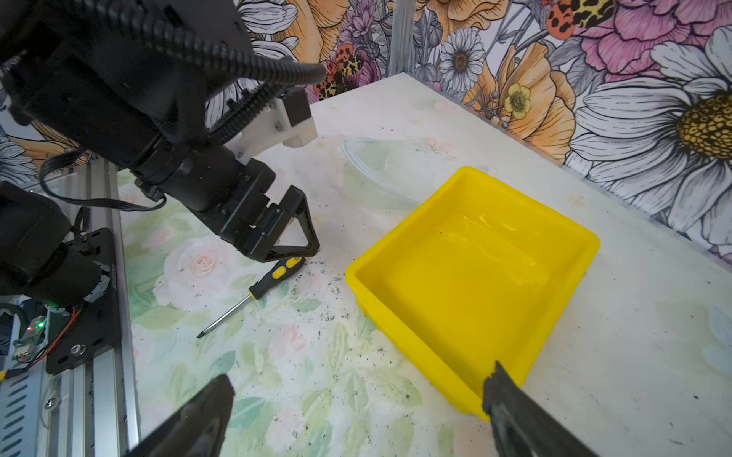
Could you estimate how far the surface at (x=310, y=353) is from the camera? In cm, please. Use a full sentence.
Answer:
From the lens, the surface at (x=310, y=353) is about 29.9cm away.
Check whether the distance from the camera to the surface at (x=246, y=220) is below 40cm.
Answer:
Yes.
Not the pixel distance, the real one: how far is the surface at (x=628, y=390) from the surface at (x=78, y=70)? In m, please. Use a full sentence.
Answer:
Between the surface at (x=628, y=390) and the surface at (x=78, y=70), the distance is 0.507m.
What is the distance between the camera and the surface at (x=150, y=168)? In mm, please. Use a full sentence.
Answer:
The surface at (x=150, y=168) is at a depth of 174mm.
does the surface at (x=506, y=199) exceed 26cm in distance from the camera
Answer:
Yes.
